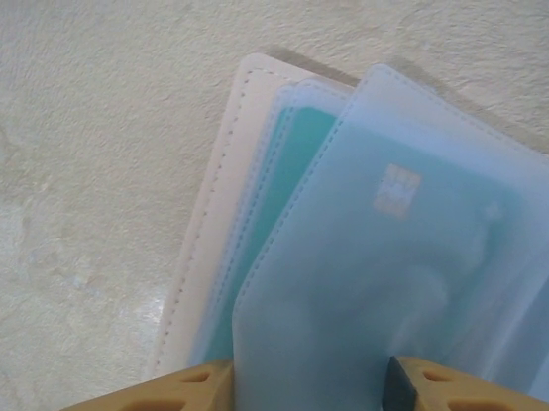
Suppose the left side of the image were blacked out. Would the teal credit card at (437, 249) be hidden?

No.

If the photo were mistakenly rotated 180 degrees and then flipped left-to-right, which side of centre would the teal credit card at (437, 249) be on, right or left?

Right.

